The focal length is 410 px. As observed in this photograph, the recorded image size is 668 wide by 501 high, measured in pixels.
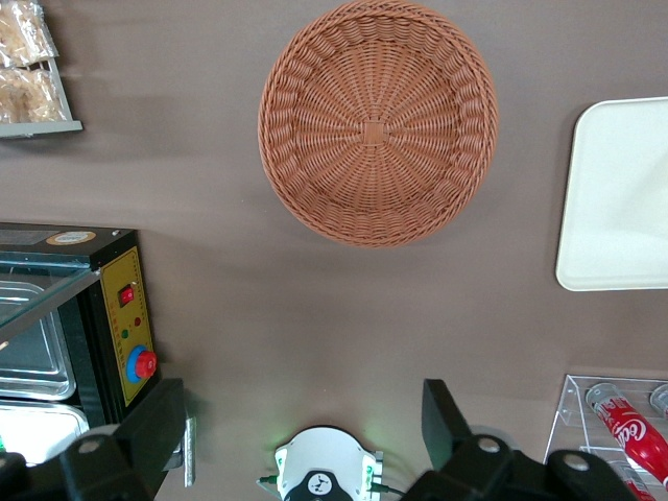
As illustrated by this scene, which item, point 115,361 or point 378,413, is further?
point 378,413

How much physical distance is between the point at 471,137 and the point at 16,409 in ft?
2.54

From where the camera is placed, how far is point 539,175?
554 millimetres

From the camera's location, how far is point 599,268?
593 mm

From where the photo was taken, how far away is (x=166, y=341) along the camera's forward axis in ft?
2.31

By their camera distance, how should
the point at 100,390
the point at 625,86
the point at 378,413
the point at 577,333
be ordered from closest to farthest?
1. the point at 625,86
2. the point at 100,390
3. the point at 577,333
4. the point at 378,413

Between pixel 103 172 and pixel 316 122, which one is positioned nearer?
pixel 316 122

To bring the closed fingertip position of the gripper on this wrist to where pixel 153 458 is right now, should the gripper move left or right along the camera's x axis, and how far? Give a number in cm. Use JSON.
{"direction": "left", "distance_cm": 4.4}

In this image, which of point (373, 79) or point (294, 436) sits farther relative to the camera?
point (294, 436)

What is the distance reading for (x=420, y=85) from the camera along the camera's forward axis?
512mm

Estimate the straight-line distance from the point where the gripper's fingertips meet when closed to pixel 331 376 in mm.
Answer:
561

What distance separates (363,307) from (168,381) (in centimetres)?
51.9

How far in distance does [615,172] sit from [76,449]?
64.5 centimetres

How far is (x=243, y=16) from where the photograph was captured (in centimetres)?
51.2

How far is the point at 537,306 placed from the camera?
624mm

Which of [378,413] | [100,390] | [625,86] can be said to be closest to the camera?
[625,86]

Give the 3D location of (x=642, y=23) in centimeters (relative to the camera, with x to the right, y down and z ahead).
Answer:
(36.4, -27.7, 48.2)

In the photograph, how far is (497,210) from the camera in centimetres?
57.6

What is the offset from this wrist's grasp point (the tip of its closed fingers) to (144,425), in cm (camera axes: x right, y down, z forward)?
(-4.4, -0.3, -4.6)

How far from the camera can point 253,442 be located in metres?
0.77

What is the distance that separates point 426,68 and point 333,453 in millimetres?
609

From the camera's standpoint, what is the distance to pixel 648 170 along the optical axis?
0.54 meters

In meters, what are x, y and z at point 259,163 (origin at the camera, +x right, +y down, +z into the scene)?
(-0.111, -0.132, 0.578)

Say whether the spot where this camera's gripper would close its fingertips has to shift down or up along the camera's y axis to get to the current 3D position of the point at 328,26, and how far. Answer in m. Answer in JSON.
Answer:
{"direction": "up", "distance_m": 0.314}

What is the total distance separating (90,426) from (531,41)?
2.684 ft

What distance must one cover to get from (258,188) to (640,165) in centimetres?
52.4

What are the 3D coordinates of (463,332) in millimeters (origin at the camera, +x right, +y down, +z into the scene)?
(205, 123, 651)
